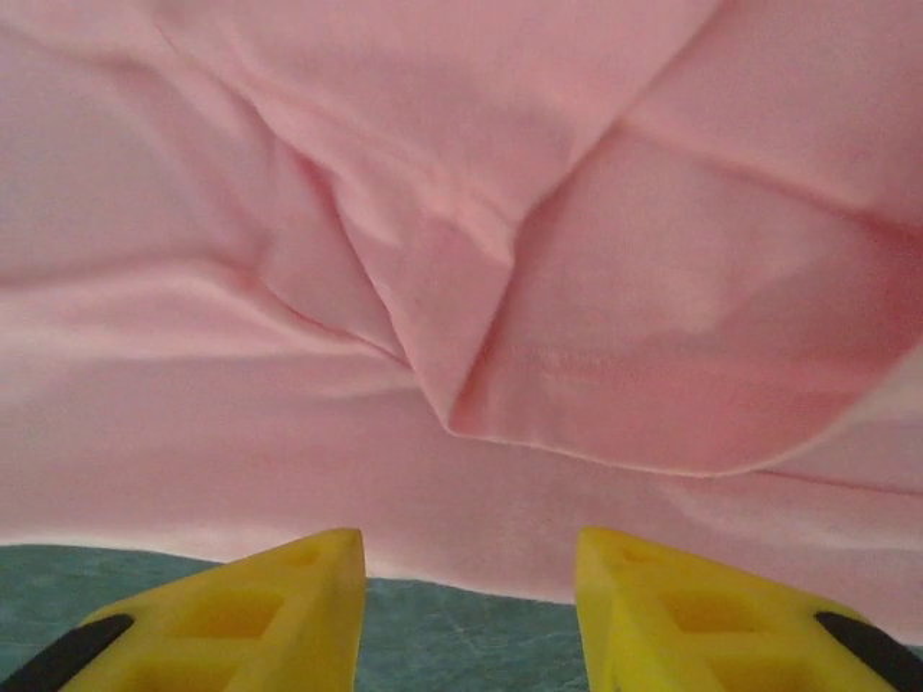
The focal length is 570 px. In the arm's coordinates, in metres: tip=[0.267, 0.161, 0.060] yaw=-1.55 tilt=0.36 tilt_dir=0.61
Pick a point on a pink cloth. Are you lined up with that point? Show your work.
Pink cloth: pixel (469, 281)
Going straight down, the gripper lands at: (509, 452)
Error right in the image ≈ -0.009 m
Error up in the image ≈ 0.042 m
Image right, in the arm's axes = (cos(yaw), sin(yaw)) = (cos(-1.55), sin(-1.55)) = (0.021, -1.000)
Image up, in the arm's axes = (-sin(yaw), cos(yaw)) = (1.000, 0.021)
Move = error right × image right + error up × image up = -0.009 × (0.021, -1.000) + 0.042 × (1.000, 0.021) = (0.042, 0.010) m
Goal = tip + move = (0.267, 0.161) + (0.042, 0.010) = (0.309, 0.171) m
Distance to move = √(0.042² + 0.010²) = 0.043 m
Lined up (within 0.02 m)? 0.043 ≥ 0.02, so no
